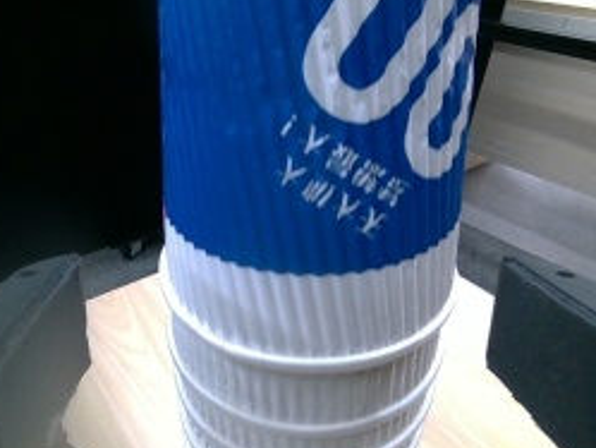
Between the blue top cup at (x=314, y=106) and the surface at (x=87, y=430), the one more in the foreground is the blue top cup at (x=314, y=106).
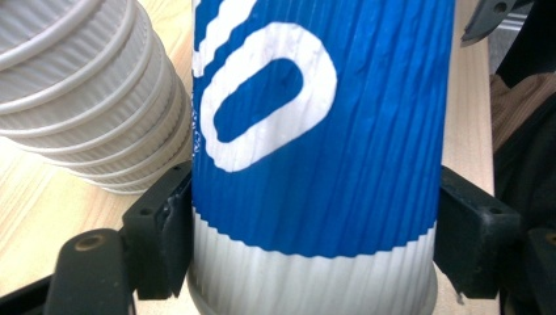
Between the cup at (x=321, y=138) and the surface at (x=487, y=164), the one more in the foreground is the cup at (x=321, y=138).
